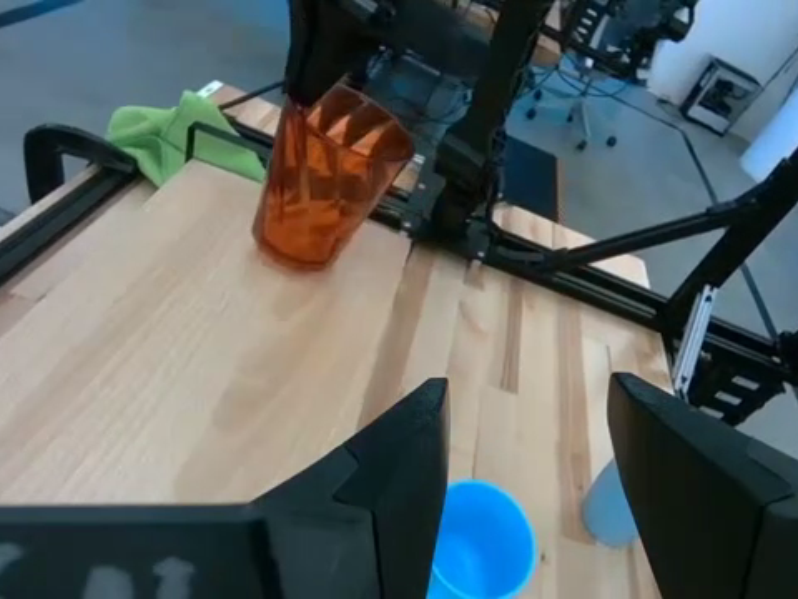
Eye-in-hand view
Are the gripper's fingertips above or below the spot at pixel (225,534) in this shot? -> above
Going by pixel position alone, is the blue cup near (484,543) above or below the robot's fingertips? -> below
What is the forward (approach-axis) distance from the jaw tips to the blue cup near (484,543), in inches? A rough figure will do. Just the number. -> 10
